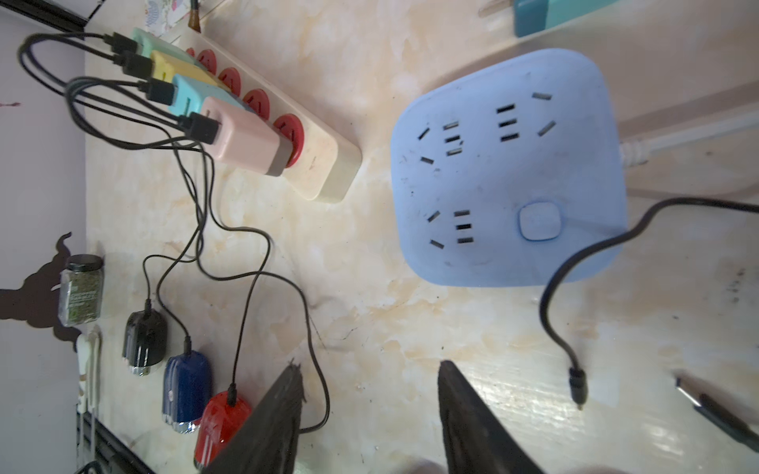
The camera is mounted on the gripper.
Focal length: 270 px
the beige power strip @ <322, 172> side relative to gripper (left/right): left
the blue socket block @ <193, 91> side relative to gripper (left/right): left
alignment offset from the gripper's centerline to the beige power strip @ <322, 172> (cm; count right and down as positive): -3.4, -3.9
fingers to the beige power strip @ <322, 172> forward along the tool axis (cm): 11.5
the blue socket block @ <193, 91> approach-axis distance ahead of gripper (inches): 4.8
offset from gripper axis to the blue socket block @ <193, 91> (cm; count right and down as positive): -11.3, -8.5
